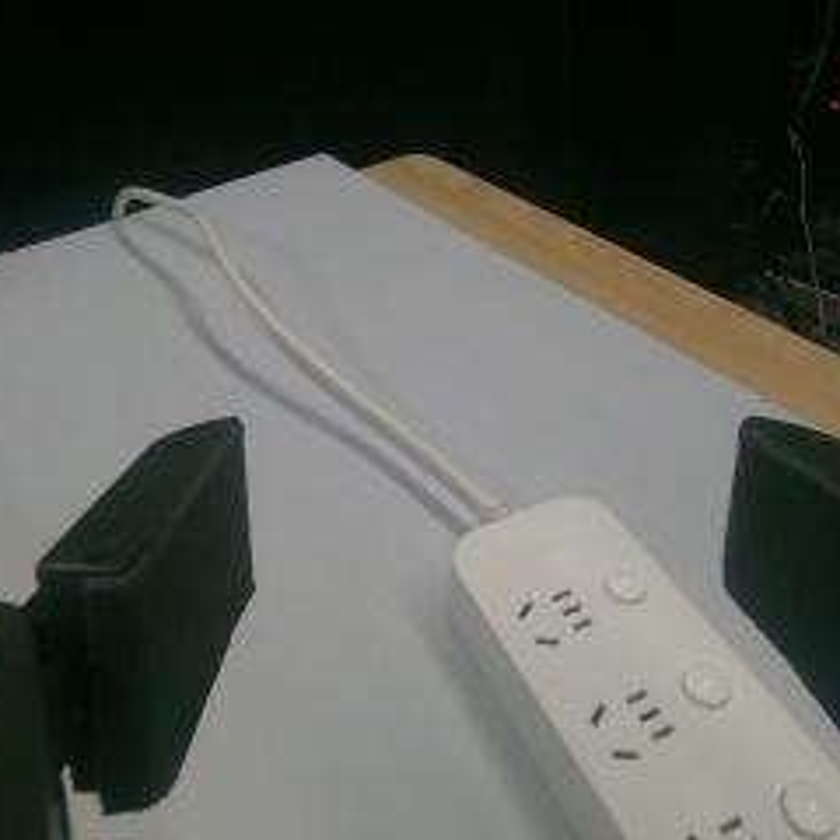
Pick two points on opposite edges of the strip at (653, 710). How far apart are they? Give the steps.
Actual size ≈ 7.2 cm
Edges: (557, 796), (725, 648)
Apparent size = √((725 - 557)² + (796 - 648)²) = 224 px
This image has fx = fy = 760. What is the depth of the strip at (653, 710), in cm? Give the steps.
Distance from the camera = focal length × actual size / apparent size = 760 × 7.2 / 224 = 24.4 cm
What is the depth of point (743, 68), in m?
1.52
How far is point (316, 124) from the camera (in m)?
0.75
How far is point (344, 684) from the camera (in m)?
0.27
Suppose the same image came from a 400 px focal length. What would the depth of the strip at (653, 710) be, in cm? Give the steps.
Distance from the camera = focal length × actual size / apparent size = 400 × 7.2 / 224 = 12.9 cm
